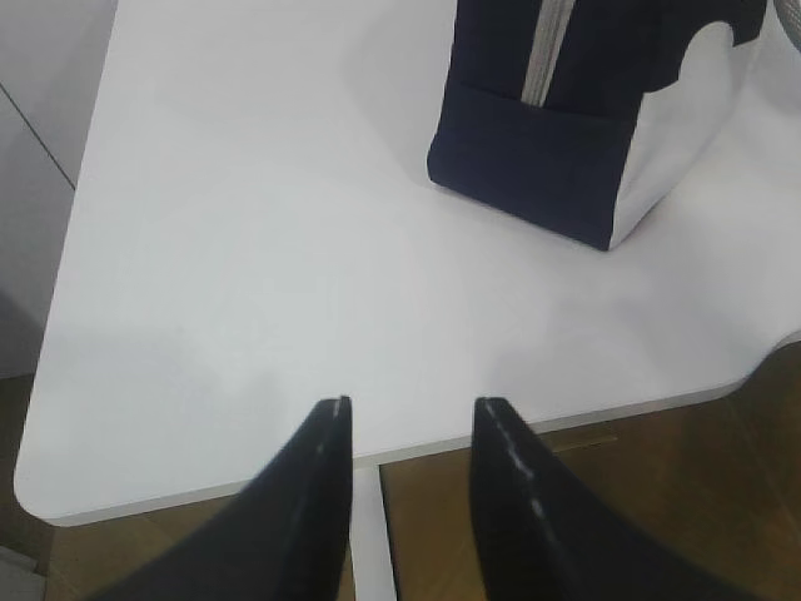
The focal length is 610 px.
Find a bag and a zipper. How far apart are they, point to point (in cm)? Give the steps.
Bag: pixel (582, 105), depth ≈ 32.4 cm
Zipper: pixel (543, 71), depth ≈ 31.9 cm
Difference across the image ≈ 2.7 cm
Depth difference = 32.4 - 31.9 = 0.5 cm
Total distance = √(difference across the image² + depth difference²) = √(2.7² + 0.5²) = 2.7 cm
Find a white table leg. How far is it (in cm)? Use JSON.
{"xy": [373, 570], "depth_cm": 62.9}
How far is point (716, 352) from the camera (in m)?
0.348
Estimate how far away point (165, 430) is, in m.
0.351
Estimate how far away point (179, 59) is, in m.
0.554
